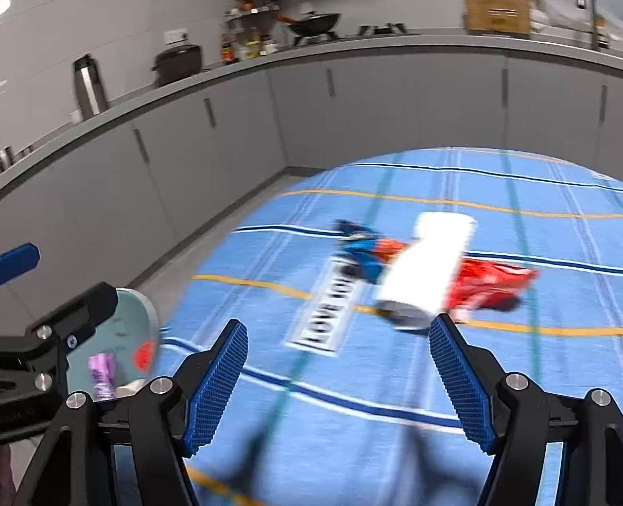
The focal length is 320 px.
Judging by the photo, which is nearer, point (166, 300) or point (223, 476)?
point (223, 476)

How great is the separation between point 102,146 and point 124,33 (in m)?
0.940

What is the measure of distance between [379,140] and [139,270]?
1.292 m

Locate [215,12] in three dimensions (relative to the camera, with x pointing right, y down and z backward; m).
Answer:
(-0.712, -1.662, -1.679)

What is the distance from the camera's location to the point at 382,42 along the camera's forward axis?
1.123 metres

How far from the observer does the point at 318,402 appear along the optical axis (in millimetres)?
178

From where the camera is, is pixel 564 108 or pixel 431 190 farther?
pixel 564 108

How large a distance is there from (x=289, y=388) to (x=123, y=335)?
30.1 centimetres

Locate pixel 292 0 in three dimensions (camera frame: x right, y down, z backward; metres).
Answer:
(-0.169, -1.747, -1.703)

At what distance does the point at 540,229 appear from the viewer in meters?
0.260

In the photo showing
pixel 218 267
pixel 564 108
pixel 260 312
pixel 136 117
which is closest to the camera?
pixel 260 312

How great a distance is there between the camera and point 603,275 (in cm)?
19.2

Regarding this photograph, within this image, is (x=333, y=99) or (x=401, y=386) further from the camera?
(x=333, y=99)

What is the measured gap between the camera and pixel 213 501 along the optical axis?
0.418ft

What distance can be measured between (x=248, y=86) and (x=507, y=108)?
1.271m

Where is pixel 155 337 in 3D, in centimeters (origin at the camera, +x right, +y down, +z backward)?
(-14.4, 7.8, -26.1)

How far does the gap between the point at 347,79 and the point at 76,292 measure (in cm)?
153.8

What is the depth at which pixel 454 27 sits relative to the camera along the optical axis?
51.29 inches

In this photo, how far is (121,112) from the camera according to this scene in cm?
100.1

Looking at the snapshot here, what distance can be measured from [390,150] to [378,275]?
53.72 inches

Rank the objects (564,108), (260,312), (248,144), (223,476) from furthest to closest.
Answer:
(248,144)
(564,108)
(260,312)
(223,476)

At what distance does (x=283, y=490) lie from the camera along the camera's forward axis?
0.433 ft

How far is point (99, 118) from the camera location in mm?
934
